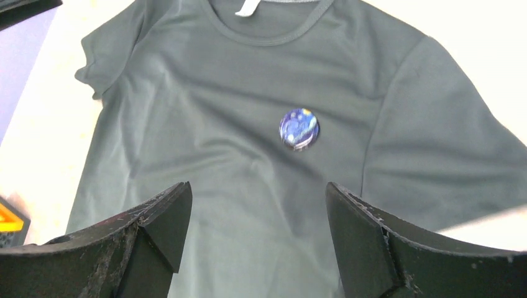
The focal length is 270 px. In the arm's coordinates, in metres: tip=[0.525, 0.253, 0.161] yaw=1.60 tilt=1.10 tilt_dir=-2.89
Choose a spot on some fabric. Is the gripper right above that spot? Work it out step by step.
Fabric: at (198, 72)
Where the gripper would land: (313, 194)
Error right in the image ≈ -0.148 m
Error up in the image ≈ 0.161 m
Image right, in the arm's axes = (cos(yaw), sin(yaw)) = (cos(1.60), sin(1.60)) = (-0.029, 1.000)
Image up, in the arm's axes = (-sin(yaw), cos(yaw)) = (-1.000, -0.029)
Move = error right × image right + error up × image up = -0.148 × (-0.029, 1.000) + 0.161 × (-1.000, -0.029) = (-0.157, -0.153) m
New position = tip + move = (0.525, 0.253) + (-0.157, -0.153) = (0.368, 0.100) m
Distance to move = √((-0.157)² + (-0.153)²) = 0.219 m
Lined up (within 0.02 m)? 0.219 ≥ 0.02, so no
